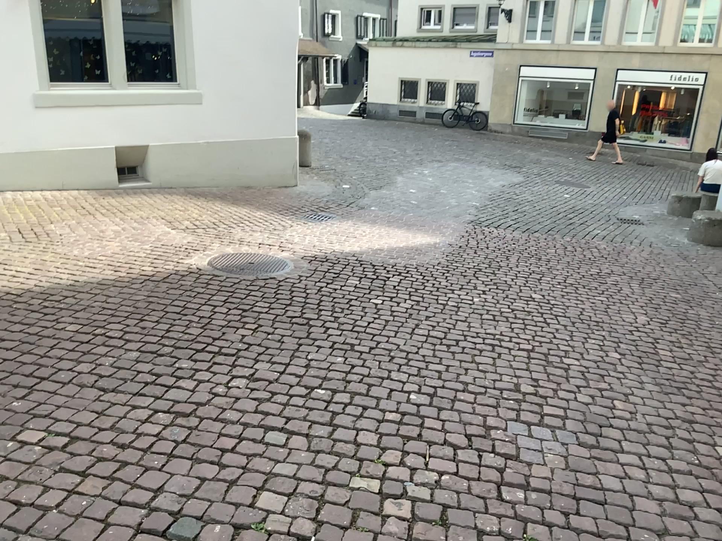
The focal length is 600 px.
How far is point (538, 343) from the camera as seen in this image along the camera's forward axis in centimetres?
384

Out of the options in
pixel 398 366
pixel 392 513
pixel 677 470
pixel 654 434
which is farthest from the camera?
pixel 398 366

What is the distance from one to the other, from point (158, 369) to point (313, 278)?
192cm

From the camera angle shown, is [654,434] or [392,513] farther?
[654,434]

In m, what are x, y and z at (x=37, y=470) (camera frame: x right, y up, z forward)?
(-1.16, -0.73, 2.19)

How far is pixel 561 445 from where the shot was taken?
2.68 meters

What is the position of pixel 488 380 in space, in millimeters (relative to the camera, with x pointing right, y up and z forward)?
(720, -594, 3246)

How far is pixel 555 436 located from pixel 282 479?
1286 mm

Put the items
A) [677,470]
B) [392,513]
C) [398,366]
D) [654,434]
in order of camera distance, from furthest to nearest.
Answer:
[398,366], [654,434], [677,470], [392,513]

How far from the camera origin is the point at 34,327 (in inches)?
135

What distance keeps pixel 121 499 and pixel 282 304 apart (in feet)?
7.15

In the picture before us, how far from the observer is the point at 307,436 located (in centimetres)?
257

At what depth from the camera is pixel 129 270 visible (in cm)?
466

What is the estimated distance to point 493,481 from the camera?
237 cm

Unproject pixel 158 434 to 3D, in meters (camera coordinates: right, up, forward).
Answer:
(-0.81, -0.67, 2.47)

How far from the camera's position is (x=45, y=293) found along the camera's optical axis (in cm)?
399

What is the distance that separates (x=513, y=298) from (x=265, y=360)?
2.28m

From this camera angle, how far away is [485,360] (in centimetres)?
350

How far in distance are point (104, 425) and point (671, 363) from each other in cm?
327

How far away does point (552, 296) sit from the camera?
16.0 feet

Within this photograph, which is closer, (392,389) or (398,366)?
(392,389)

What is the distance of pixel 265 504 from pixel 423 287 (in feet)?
9.56
